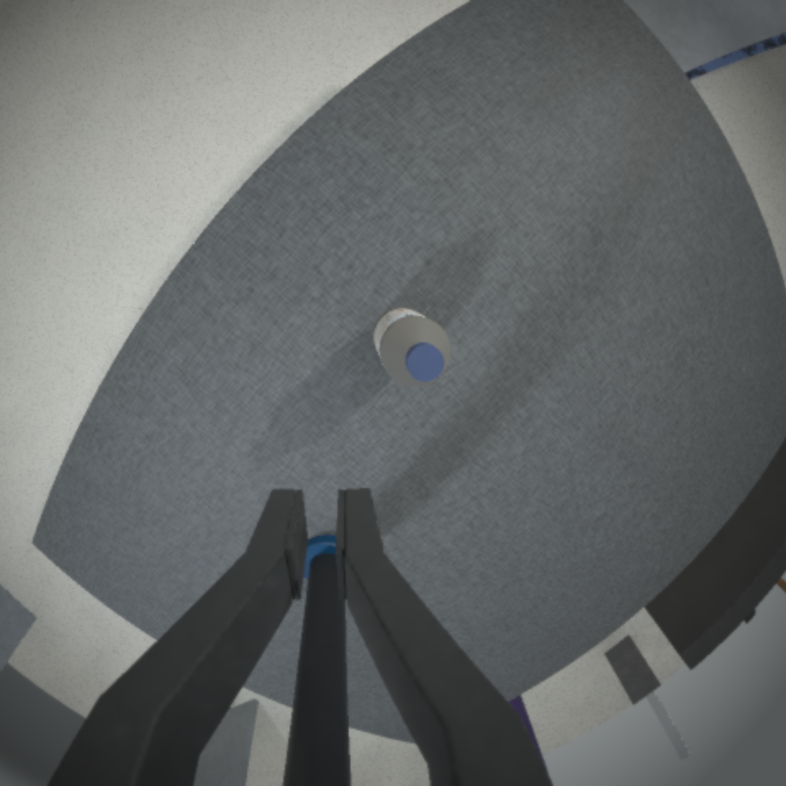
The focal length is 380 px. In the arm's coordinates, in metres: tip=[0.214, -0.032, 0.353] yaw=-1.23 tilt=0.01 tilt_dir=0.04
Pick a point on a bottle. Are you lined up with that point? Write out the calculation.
Bottle: at (405, 339)
Going straight down, the gripper lands at: (340, 339)
Error right in the picture ≈ 0.058 m
Error up in the picture ≈ 0.019 m
Picture right, in the arm's axes = (cos(yaw), sin(yaw)) = (cos(-1.23), sin(-1.23)) = (0.334, -0.942)
Picture up, in the arm's axes = (-sin(yaw), cos(yaw)) = (0.942, 0.334)
Move = error right · picture right + error up · picture up = 0.058 · (0.334, -0.942) + 0.019 · (0.942, 0.334) = (0.037, -0.048) m
Goal = tip + move = (0.214, -0.032) + (0.037, -0.048) = (0.251, -0.080) m
Length of the move = √(0.037² + (-0.048)²) = 0.061 m
Lined up (within 0.02 m)? 0.061 ≥ 0.02, so no
